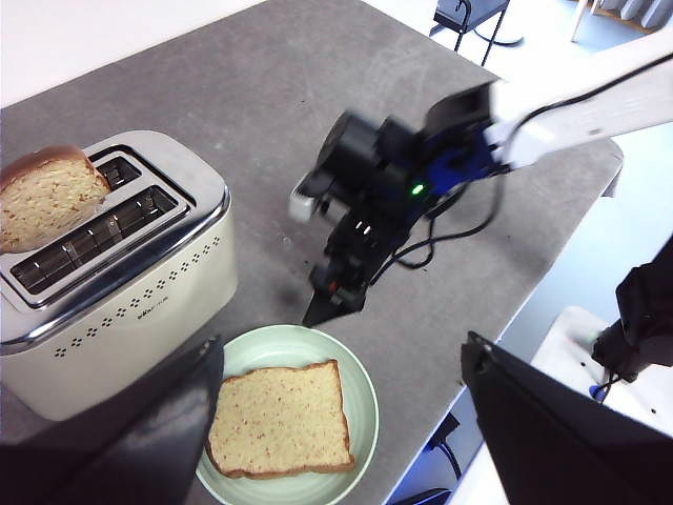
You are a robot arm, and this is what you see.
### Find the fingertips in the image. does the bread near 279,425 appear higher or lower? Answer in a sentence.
The bread near 279,425 is lower in the image.

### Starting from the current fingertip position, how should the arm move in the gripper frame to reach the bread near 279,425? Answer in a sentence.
My fingers reach the bread near 279,425 once I move 6.7 cm left, 26.8 cm down and 28.5 cm forward.

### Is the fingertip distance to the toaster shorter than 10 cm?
nope

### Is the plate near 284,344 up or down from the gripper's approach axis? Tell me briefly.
Move the gripper down.

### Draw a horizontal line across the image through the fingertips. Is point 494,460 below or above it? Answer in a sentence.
Point 494,460 appears below the fingertips in the image.

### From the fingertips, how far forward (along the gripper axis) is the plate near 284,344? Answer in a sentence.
The gripper's remaining advance to be level with the plate is 36.8 cm.

